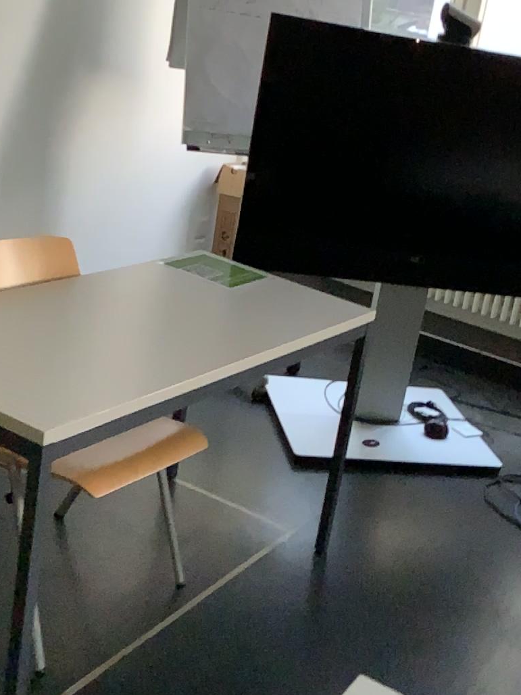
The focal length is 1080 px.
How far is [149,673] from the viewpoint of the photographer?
8.09ft

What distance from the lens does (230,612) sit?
2727mm

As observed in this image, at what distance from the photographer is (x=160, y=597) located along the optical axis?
8.98 ft

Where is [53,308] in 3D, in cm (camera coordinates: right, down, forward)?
(-47, -9, 249)

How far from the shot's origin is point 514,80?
11.6ft

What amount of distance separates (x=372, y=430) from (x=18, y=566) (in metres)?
2.03

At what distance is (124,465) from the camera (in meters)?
2.30

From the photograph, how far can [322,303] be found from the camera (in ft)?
9.03

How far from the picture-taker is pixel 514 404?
172 inches

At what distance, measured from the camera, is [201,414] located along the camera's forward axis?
3823 millimetres

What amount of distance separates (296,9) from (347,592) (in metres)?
2.09

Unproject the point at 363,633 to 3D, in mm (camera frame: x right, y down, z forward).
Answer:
(258, 714, 2726)

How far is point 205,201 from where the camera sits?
460 cm

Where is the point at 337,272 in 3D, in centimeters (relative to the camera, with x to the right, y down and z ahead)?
(27, -26, 369)
